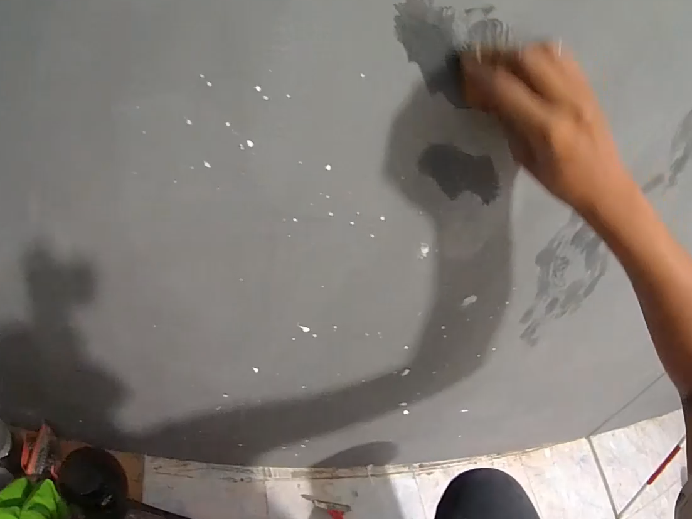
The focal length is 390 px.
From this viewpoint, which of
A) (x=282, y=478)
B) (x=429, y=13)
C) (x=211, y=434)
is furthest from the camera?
(x=282, y=478)

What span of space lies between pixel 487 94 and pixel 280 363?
426 millimetres

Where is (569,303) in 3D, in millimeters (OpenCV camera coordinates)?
(331, 64, 501)

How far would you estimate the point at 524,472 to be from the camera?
948 mm

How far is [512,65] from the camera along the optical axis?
0.22 meters

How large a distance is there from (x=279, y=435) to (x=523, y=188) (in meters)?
0.62

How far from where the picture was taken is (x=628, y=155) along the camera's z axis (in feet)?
1.09

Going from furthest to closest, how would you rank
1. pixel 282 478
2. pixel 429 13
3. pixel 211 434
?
pixel 282 478 > pixel 211 434 > pixel 429 13

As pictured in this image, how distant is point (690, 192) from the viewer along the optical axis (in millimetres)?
353

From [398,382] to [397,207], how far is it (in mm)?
335

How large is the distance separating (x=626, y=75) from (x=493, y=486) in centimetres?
57.8

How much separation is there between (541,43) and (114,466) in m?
0.91

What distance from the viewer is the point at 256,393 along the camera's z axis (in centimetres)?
56.6

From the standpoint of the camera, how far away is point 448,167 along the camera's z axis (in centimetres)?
33.4

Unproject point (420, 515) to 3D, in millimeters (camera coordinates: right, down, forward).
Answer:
(167, 638, 794)

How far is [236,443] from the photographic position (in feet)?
2.30

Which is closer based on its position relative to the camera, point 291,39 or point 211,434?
point 291,39

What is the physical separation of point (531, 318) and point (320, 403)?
365 mm

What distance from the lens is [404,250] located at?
0.40 metres

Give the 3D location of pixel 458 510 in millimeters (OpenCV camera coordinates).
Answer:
(164, 393, 489)

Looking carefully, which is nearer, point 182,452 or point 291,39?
point 291,39

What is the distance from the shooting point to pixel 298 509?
0.74 m

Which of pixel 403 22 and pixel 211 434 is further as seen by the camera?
pixel 211 434
